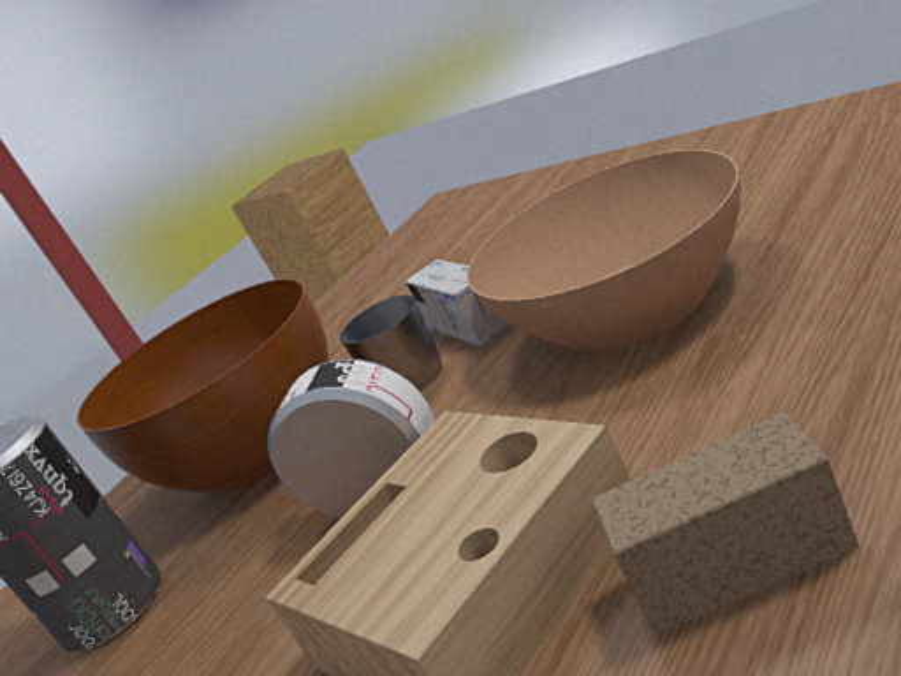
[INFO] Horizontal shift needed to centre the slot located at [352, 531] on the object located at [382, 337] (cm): 21.8
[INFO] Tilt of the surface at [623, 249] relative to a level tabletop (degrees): 50
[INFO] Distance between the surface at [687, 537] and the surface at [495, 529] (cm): 7.6
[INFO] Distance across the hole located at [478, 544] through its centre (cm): 1.8
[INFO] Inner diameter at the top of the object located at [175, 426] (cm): 16.3
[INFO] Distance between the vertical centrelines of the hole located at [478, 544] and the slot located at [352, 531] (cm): 7.3
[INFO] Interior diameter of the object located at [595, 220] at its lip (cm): 16.6
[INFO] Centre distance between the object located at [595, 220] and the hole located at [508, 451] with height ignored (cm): 19.4
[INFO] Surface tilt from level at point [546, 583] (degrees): 90
